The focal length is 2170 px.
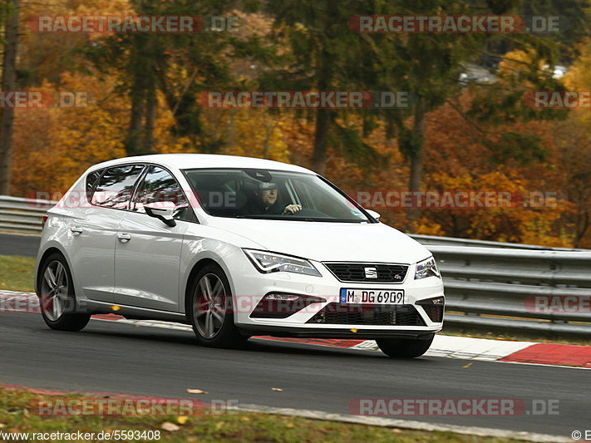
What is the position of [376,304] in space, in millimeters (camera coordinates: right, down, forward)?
(665, 685, 17872)

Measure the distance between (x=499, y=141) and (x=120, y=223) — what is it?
58.9 metres

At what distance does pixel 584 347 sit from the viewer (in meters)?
21.0

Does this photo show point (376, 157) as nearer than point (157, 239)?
No

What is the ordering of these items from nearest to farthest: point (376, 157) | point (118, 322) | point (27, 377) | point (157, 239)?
point (27, 377), point (157, 239), point (118, 322), point (376, 157)

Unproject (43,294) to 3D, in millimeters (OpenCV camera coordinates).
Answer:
(-2635, 765, 22698)

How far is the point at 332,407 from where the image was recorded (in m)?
13.0

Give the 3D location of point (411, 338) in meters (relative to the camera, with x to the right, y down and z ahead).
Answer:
(1.00, 1.01, 18.71)

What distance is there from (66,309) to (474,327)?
487 cm

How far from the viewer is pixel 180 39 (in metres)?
76.6

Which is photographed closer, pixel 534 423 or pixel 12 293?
pixel 534 423

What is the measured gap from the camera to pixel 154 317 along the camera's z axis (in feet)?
65.3

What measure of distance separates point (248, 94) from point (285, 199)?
5586cm

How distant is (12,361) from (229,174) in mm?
4648

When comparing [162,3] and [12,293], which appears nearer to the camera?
[12,293]

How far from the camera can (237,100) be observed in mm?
77947

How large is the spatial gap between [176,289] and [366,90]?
5070cm

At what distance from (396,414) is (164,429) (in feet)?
6.89

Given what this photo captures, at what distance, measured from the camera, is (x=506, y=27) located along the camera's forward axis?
76.7m

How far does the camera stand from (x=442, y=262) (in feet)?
82.1

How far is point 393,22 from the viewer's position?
7043cm

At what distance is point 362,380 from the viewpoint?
15576mm

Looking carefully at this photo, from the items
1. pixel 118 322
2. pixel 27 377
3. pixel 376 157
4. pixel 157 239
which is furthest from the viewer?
pixel 376 157
